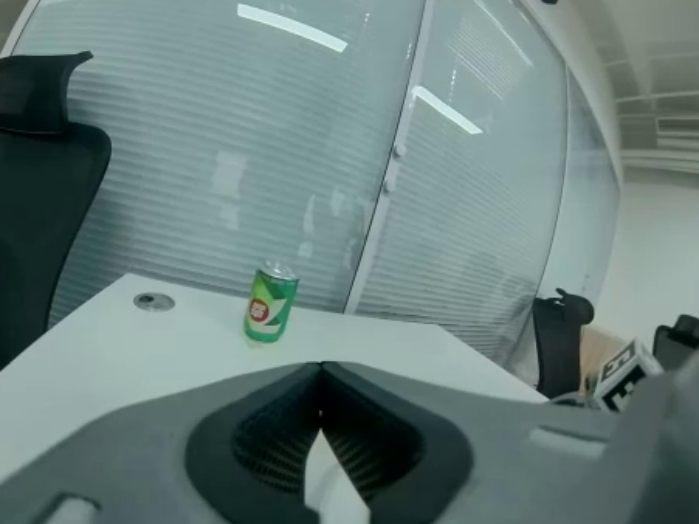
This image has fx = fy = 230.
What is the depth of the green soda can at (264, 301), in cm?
33.7
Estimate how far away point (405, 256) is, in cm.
63.8
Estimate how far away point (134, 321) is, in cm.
26.4
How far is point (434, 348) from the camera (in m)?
0.486
